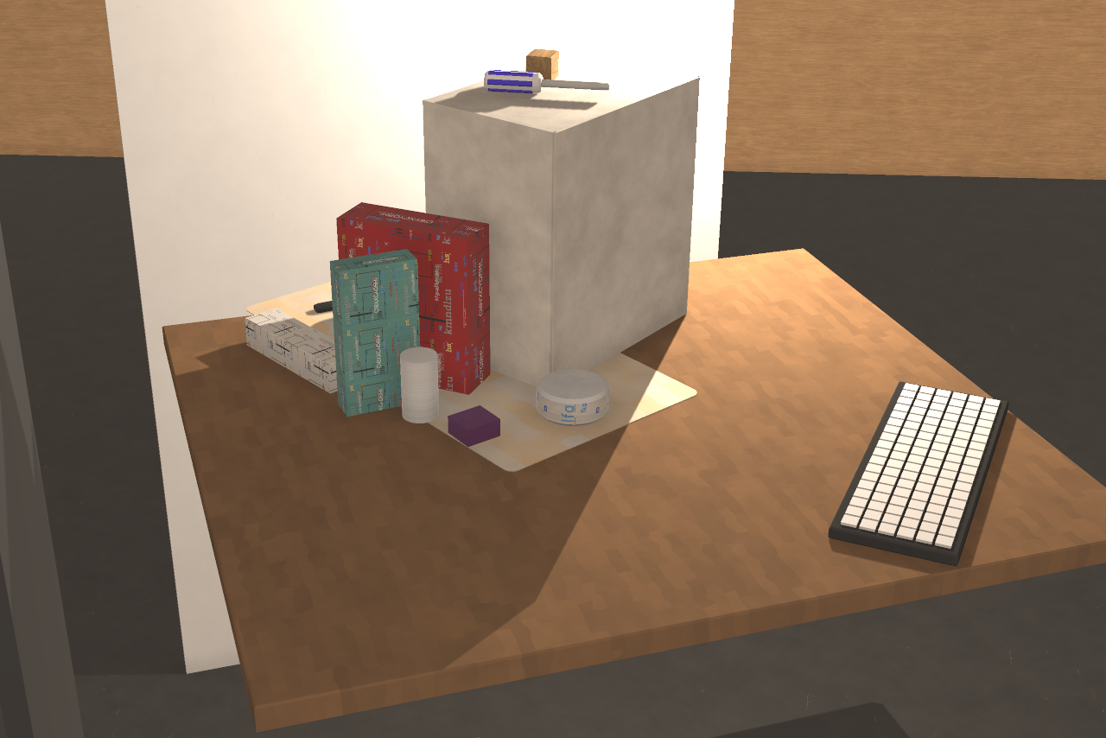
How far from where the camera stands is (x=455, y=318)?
177.5cm

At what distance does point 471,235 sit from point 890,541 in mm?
584

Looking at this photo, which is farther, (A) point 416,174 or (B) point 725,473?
(A) point 416,174

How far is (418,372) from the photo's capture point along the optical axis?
5.643 ft

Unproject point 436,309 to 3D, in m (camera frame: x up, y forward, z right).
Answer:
(0.070, 1.780, -0.137)

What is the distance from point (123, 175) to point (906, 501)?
380.6 cm

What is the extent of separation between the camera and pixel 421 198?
236.3 centimetres

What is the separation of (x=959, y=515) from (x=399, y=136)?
1.12 m

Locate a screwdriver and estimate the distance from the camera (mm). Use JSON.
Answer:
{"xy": [531, 82], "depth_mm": 1799}

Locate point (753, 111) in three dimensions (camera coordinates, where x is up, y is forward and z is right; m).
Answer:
(0.828, 4.884, 0.647)

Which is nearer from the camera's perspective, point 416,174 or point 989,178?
point 416,174

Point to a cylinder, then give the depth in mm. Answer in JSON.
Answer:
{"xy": [419, 384], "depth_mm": 1727}

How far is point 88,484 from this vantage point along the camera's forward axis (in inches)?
124.45

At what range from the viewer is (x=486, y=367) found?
184.7 cm

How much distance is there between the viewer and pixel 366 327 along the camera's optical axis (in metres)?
1.72

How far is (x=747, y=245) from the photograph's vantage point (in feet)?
14.41

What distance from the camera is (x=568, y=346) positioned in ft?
5.98

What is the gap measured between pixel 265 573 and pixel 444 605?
0.18m

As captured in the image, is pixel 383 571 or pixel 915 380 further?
pixel 915 380
